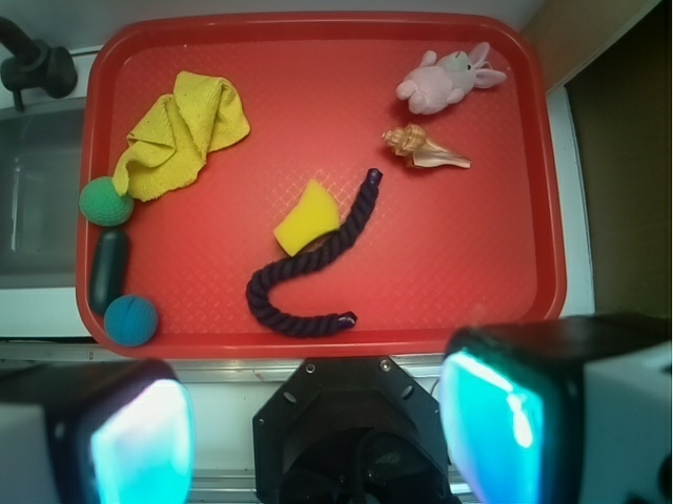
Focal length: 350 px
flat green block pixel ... not visible
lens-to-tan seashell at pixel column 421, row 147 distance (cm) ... 27.2
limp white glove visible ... nope
